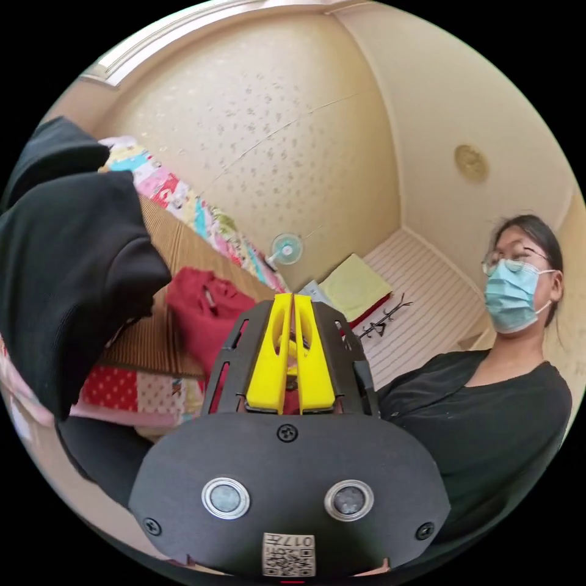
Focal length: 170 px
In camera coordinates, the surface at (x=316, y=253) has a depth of 3.0 metres.
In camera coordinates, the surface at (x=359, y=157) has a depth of 1.9 metres.
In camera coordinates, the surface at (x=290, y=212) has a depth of 2.2 metres.
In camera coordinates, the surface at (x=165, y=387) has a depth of 0.3 metres.
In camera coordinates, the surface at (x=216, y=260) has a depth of 1.1 metres.
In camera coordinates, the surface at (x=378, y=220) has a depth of 3.1 metres.
